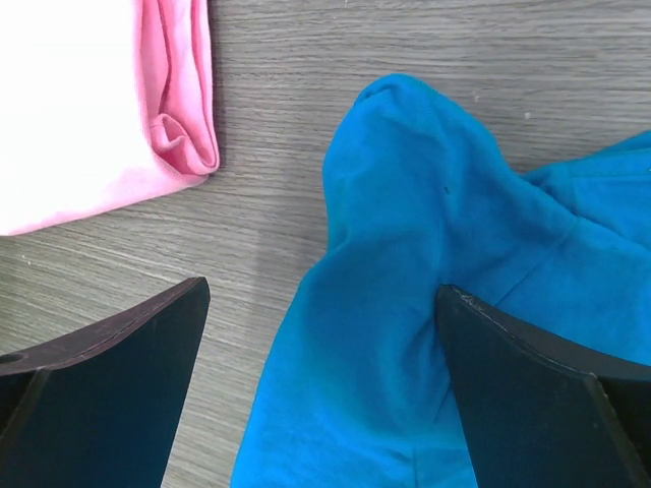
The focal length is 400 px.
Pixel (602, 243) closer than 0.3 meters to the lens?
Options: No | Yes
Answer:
Yes
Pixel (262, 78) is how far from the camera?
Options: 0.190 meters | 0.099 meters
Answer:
0.190 meters
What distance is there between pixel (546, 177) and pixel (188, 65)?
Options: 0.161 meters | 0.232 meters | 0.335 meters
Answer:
0.161 meters
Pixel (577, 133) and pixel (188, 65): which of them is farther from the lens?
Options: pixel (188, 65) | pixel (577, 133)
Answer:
pixel (188, 65)
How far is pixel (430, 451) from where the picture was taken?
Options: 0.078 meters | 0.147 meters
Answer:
0.147 meters
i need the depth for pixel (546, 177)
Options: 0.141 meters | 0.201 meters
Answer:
0.141 meters
